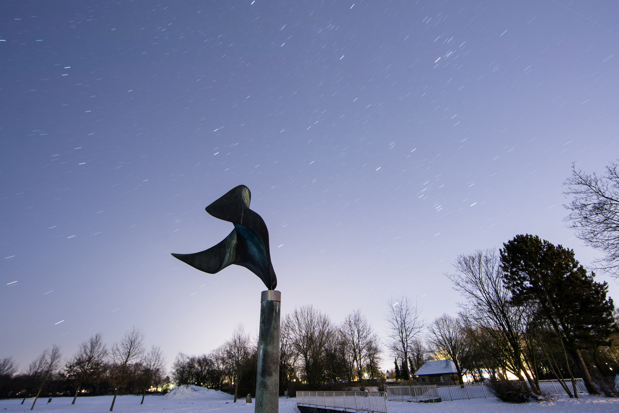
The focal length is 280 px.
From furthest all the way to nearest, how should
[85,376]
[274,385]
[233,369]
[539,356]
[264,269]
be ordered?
[233,369] > [85,376] > [539,356] > [264,269] > [274,385]

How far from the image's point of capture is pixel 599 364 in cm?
3466

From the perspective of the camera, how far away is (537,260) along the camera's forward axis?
27.0m

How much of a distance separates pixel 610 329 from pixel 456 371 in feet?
80.7

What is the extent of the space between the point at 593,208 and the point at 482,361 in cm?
4611

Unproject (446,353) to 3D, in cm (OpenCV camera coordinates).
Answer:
(2955, 3186, 6053)

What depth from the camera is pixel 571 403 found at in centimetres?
1742

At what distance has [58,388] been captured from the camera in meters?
71.3

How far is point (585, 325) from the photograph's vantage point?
2577 cm

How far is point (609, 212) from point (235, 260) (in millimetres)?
14696

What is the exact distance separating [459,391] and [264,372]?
2889 centimetres

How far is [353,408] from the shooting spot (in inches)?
634

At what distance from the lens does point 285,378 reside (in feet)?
138

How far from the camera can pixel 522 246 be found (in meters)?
27.5

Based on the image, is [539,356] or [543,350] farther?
[539,356]

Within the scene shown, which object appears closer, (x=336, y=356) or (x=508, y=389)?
(x=508, y=389)

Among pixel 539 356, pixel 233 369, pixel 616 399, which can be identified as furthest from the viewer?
pixel 233 369

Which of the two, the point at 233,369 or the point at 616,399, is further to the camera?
the point at 233,369

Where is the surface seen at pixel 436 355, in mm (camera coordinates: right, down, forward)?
(31128, 36371, 68562)

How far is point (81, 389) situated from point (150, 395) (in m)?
15.1

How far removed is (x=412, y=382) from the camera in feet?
165

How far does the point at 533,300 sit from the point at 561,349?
522cm

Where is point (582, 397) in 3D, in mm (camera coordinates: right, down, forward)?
(19515, 13662, 20031)
